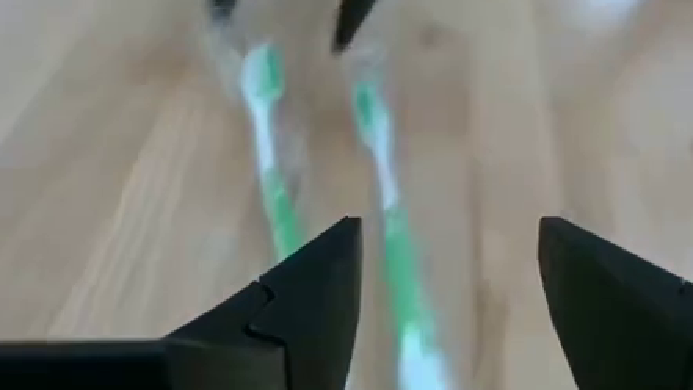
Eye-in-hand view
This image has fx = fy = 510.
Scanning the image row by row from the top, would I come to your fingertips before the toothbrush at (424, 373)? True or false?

True.

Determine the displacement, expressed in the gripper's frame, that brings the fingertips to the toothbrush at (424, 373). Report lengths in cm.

Left by 0.3 centimeters, down by 7.9 centimeters, forward by 4.2 centimeters.

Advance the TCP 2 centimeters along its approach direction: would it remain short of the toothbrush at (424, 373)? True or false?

True.

